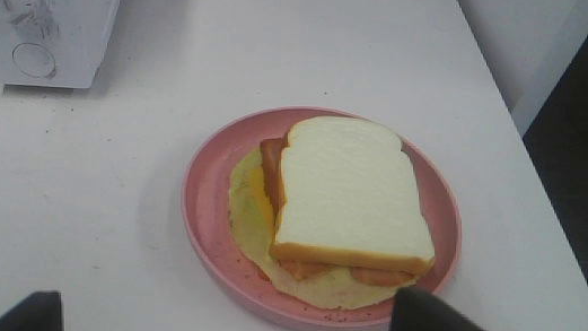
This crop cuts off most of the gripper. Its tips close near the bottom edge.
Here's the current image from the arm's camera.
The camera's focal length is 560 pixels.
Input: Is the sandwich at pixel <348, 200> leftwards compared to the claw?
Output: no
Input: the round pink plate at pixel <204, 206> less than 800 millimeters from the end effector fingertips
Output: yes
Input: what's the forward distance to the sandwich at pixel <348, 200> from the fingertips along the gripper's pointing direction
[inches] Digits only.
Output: 10.3
